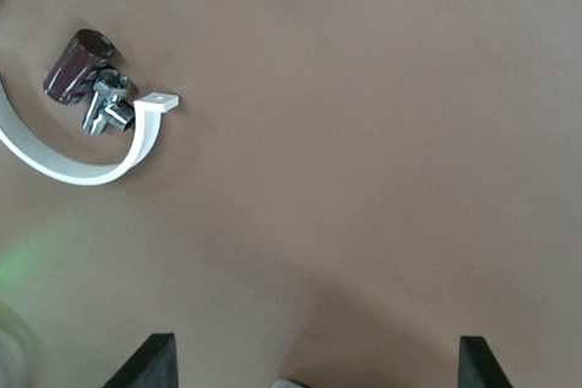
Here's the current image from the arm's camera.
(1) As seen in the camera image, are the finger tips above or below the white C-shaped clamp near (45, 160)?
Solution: Below.
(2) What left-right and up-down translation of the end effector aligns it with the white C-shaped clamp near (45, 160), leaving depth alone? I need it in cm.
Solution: 26.2 centimetres to the left, 5.8 centimetres up.
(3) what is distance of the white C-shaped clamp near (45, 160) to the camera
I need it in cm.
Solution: 42.8 centimetres.
